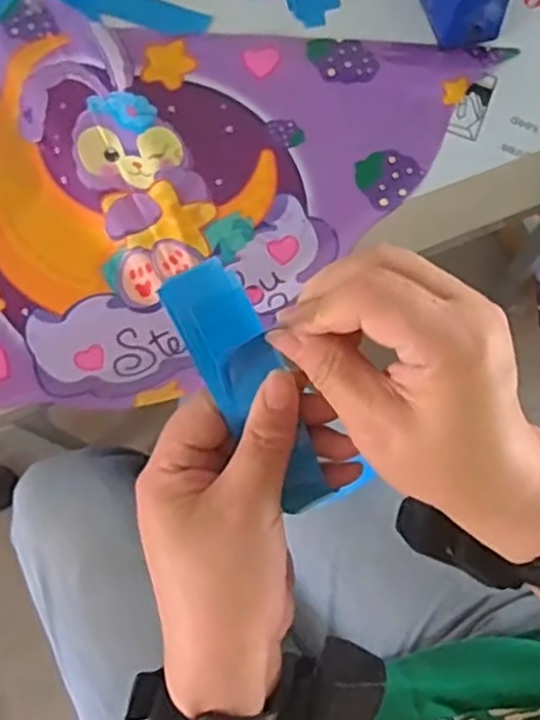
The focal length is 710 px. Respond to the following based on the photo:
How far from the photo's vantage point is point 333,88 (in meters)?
0.773

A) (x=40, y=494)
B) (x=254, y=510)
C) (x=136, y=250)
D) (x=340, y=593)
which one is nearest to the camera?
(x=254, y=510)

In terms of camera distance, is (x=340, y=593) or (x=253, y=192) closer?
(x=340, y=593)

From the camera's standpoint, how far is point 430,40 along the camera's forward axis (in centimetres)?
78.6

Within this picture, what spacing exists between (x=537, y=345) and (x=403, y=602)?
2.374ft

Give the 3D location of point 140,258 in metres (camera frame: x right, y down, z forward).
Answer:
(-0.128, -0.101, 0.716)

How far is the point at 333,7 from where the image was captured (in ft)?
2.630

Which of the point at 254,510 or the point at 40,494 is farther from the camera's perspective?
the point at 40,494

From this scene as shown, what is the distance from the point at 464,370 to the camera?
0.250m

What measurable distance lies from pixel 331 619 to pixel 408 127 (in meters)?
0.503

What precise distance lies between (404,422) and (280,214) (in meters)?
0.502

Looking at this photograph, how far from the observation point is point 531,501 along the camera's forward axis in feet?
0.944

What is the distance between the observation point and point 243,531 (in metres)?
0.279

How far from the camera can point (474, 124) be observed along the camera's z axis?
29.94 inches

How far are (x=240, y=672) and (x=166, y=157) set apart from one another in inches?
23.23

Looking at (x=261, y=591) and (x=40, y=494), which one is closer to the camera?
(x=261, y=591)

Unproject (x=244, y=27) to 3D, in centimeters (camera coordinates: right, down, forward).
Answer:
(-2.8, -37.3, 79.4)

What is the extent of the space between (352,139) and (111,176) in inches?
10.03

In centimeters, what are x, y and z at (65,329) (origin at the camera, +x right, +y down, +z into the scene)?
(-19.8, -3.0, 70.9)

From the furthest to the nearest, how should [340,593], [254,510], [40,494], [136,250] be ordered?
1. [136,250]
2. [40,494]
3. [340,593]
4. [254,510]

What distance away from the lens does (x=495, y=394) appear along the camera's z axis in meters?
0.260

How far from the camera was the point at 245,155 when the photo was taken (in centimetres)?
75.9

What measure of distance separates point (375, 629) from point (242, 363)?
0.332m
